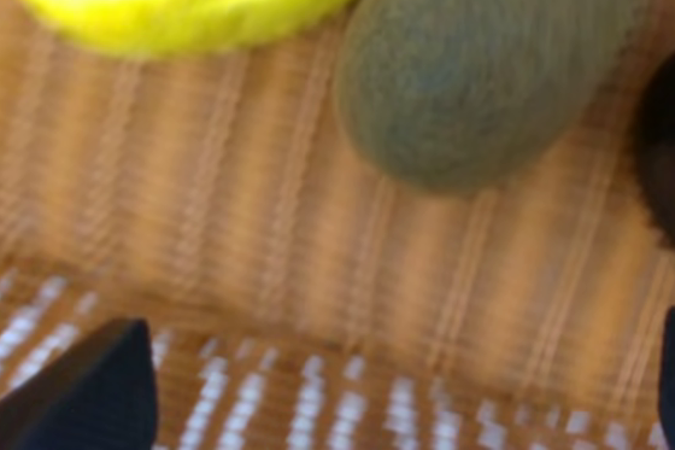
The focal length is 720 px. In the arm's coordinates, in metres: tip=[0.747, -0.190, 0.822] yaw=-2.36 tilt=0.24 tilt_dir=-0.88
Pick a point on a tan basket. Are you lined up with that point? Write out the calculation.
Tan basket: at (112, 233)
Going straight down, the gripper lands at: (387, 225)
Gap right in the picture ~ -0.081 m
Gap up in the picture ~ -0.003 m
Picture right, in the arm's axes = (cos(yaw), sin(yaw)) = (cos(-2.36), sin(-2.36)) = (-0.710, -0.704)
Picture up, in the arm's axes = (-sin(yaw), cos(yaw)) = (0.704, -0.710)
Move = gap right * picture right + gap up * picture up = -0.081 * (-0.710, -0.704) + (-0.003) * (0.704, -0.710) = (0.055, 0.059) m
Target = tip + move = (0.747, -0.190) + (0.055, 0.059) = (0.802, -0.131) m
Length of the move = sqrt(0.055**2 + 0.059**2) = 0.081 m
Lined up (within 0.02 m)? 0.081 >= 0.02, so no
